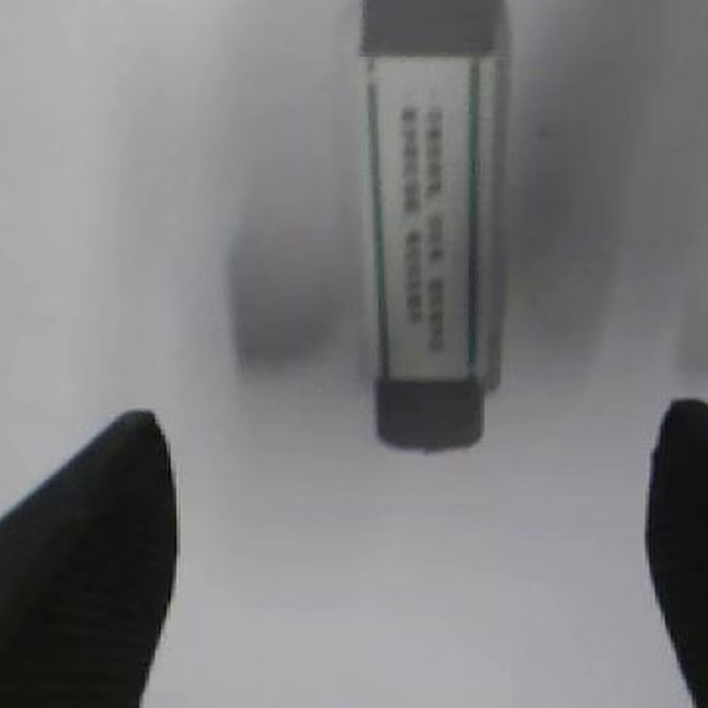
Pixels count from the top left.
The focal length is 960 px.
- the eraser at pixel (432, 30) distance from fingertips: 0.055 meters
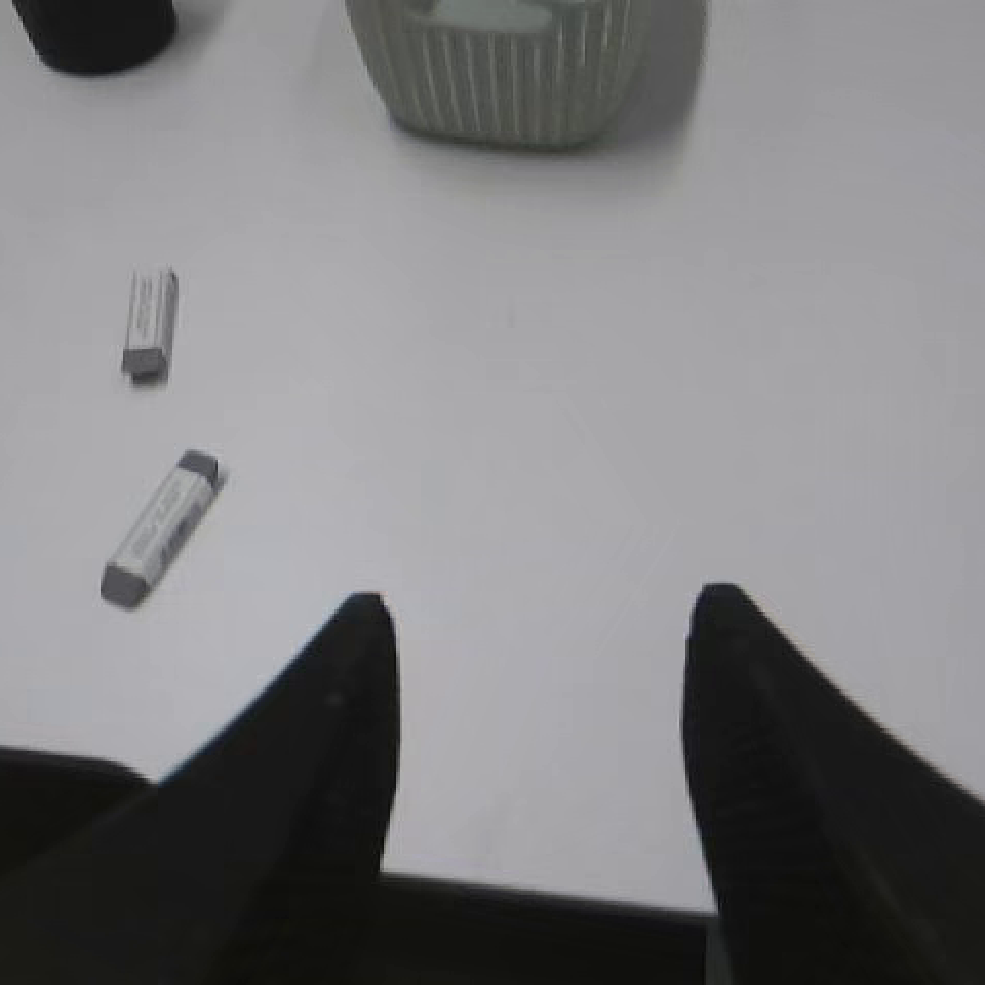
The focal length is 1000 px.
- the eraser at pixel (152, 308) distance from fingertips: 0.378 meters
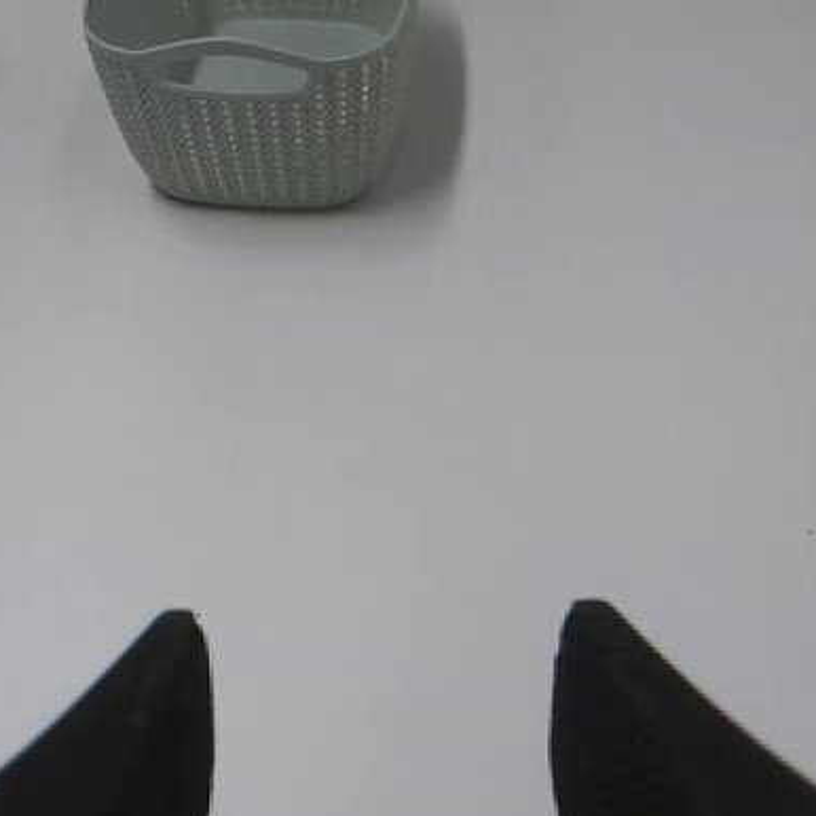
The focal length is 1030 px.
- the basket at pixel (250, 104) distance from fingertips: 0.396 meters
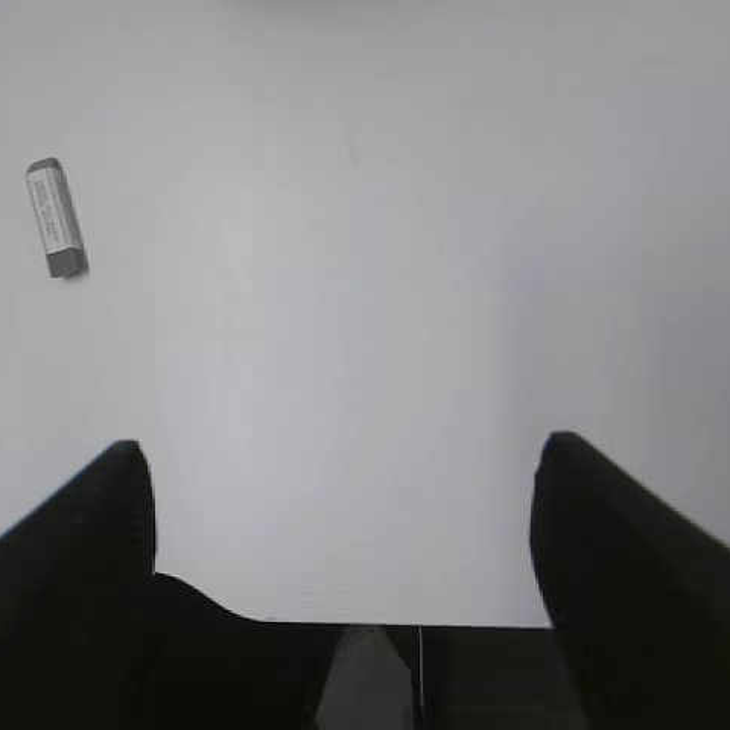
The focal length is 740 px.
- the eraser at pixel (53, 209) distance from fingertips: 0.322 meters
